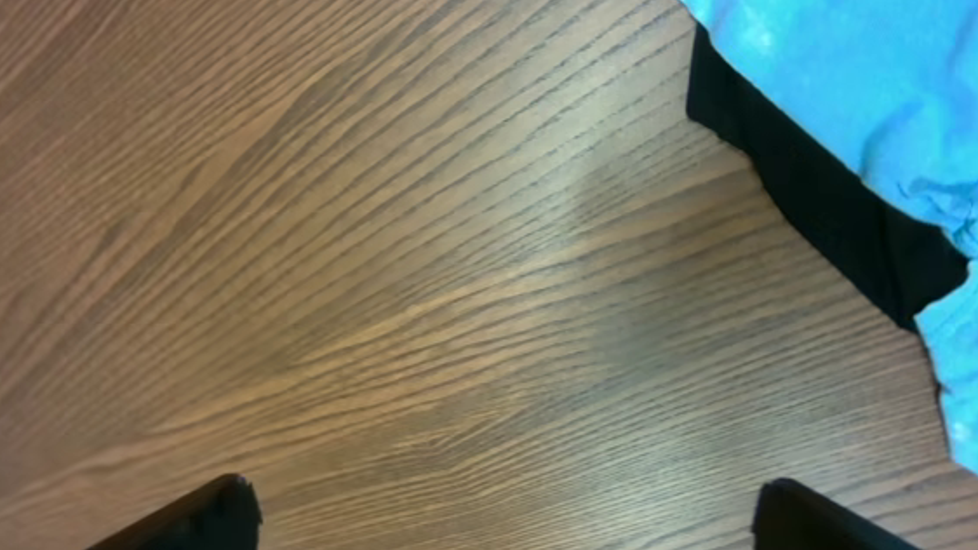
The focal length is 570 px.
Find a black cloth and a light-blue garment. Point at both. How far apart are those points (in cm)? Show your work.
Black cloth: at (890, 251), depth ≈ 22.1 cm
Light-blue garment: at (917, 75), depth ≈ 19.7 cm
Gap across the image ≈ 6.0 cm
Depth gap = 22.1 - 19.7 = 2.4 cm
Distance = sqrt(gap across the image^2 + depth gap^2) = sqrt(6.0^2 + 2.4^2) = 6.5 cm
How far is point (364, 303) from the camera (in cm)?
30.3
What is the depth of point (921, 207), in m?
0.211
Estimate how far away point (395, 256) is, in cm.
29.0
